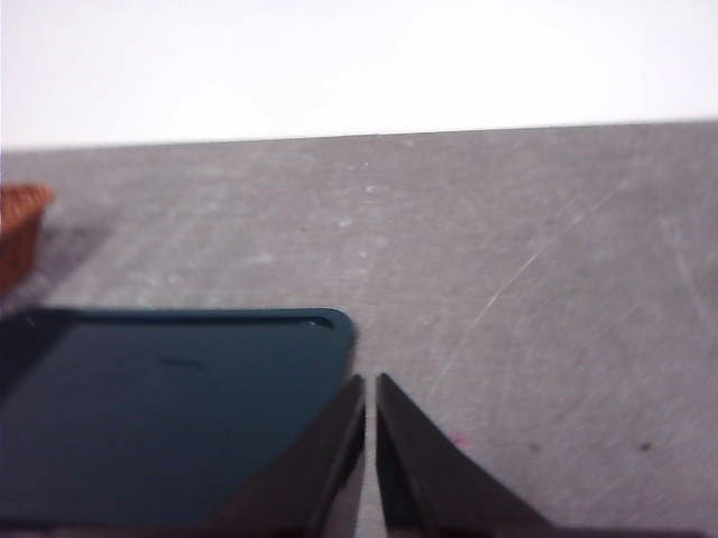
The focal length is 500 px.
How far back from the lens is the basket seen at (21, 229)? Roughly is fine.
Answer: About 16 in
Depth-wise, which is further back, point (378, 231) or point (542, 519)?
Answer: Point (378, 231)
Who's farther from the camera here, point (43, 439) or point (585, 83)?
Answer: Point (585, 83)
